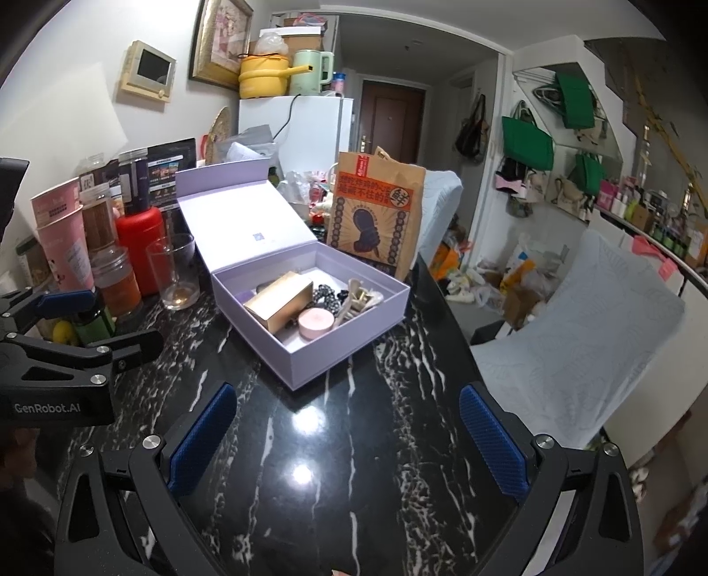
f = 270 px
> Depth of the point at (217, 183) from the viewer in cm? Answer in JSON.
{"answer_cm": 49.0}
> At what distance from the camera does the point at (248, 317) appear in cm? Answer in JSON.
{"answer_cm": 32.0}
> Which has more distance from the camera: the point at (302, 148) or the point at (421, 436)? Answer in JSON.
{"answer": "point at (302, 148)"}
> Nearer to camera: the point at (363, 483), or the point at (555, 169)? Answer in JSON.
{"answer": "point at (363, 483)"}
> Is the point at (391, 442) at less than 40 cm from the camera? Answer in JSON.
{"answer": true}
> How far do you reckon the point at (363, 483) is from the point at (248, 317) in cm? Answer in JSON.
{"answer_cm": 23.0}
